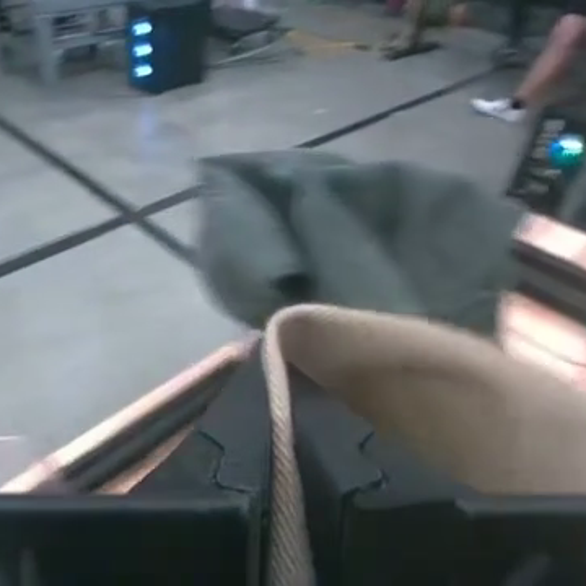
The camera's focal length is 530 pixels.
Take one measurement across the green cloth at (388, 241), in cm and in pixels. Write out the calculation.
Actual span: about 20.9 cm
Edges: (199, 236), (511, 245)
Span in the image = sqrt((511 - 199)^2 + (245 - 236)^2) = 312 px
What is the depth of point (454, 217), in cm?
34.1
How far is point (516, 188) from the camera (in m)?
2.29
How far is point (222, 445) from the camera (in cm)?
6.9
